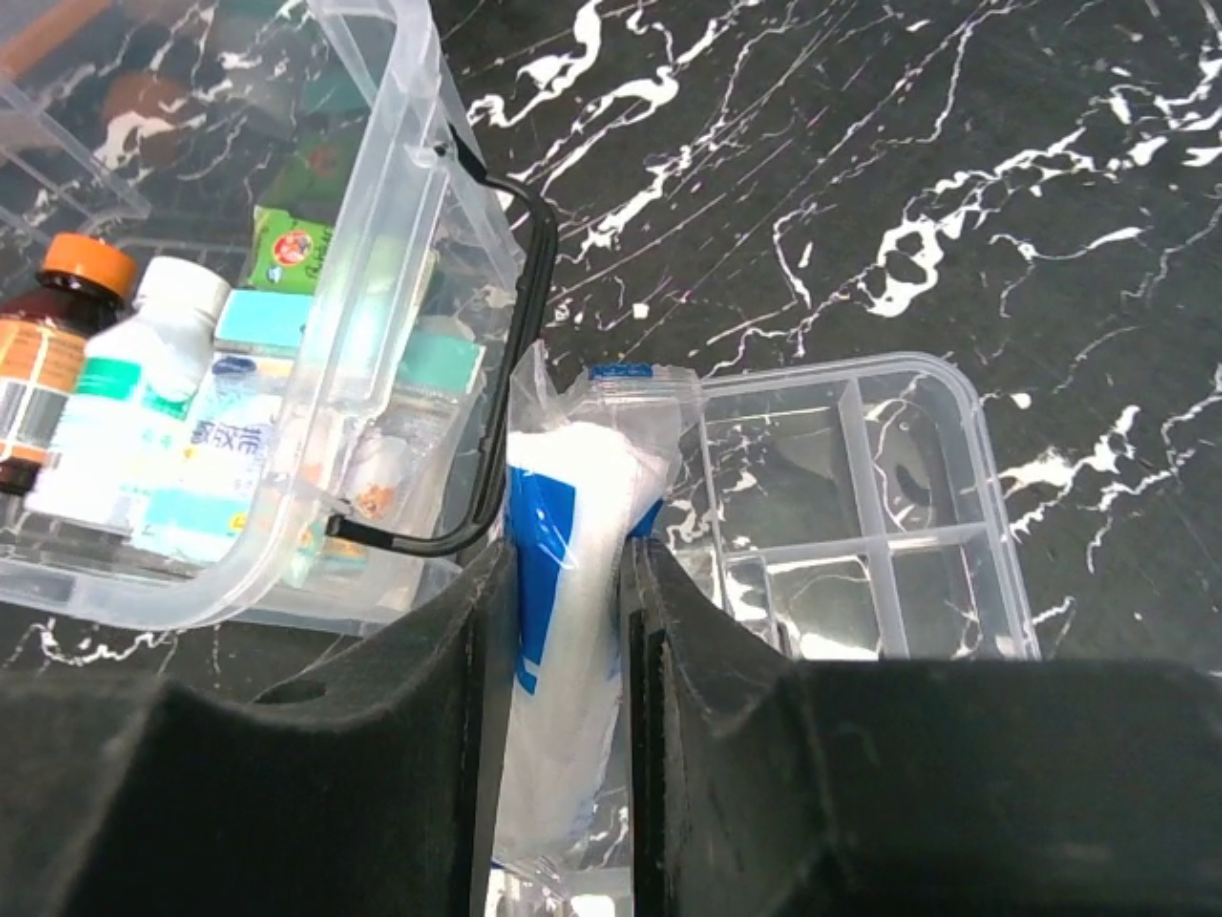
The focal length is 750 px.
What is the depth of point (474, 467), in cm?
27.1
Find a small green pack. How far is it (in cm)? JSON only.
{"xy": [291, 247], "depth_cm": 27.8}
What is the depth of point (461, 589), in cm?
11.0
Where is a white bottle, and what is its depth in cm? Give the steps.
Pixel: (117, 444)
Endpoints: (84, 523), (187, 262)
Span in the image = sqrt((187 - 84)^2 + (523 - 262)^2) = 281 px
Real span: about 10.0 cm
Depth = focal length * real span / span in the image = 750 * 10.0 / 281 = 26.7 cm
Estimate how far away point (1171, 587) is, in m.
0.230
